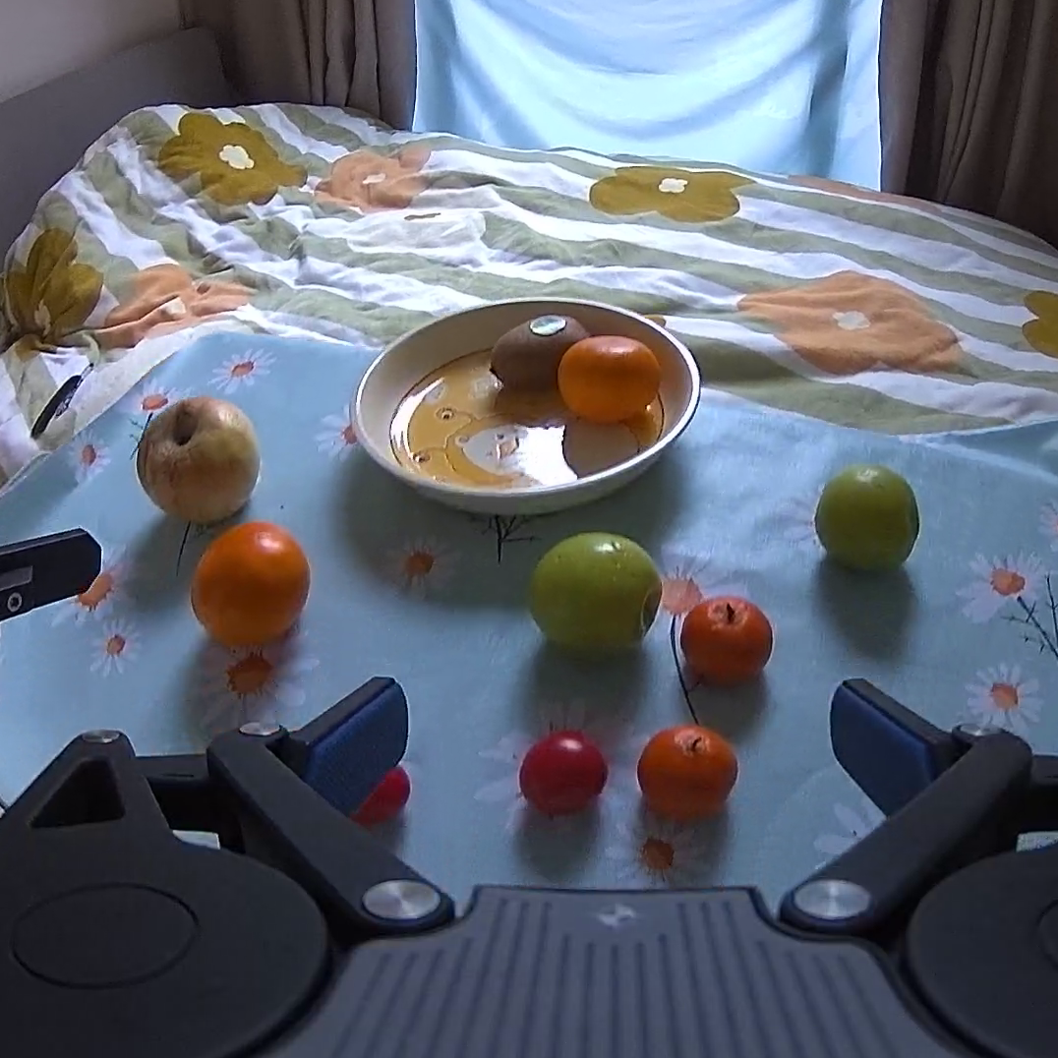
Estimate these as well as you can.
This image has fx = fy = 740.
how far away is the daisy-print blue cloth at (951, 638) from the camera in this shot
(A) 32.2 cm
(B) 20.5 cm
A
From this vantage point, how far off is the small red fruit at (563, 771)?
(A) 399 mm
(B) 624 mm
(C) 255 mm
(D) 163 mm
C
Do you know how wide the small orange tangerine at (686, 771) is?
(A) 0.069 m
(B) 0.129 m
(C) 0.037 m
C
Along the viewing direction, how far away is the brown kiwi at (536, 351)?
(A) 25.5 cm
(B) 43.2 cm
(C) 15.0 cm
B
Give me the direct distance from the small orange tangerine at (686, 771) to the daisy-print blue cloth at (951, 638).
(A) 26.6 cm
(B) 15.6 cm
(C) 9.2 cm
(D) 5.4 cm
B
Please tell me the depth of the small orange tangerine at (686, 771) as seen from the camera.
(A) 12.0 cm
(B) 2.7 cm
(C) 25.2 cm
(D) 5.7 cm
C
